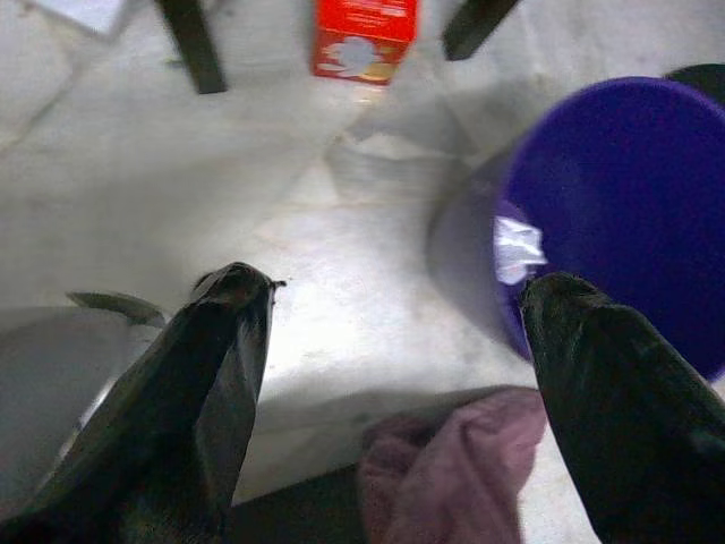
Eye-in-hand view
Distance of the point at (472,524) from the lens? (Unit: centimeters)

38

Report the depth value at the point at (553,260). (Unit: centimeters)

58

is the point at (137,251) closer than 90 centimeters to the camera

Yes.

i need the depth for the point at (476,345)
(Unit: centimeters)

64

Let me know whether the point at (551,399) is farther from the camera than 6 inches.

No.

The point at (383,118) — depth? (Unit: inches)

24

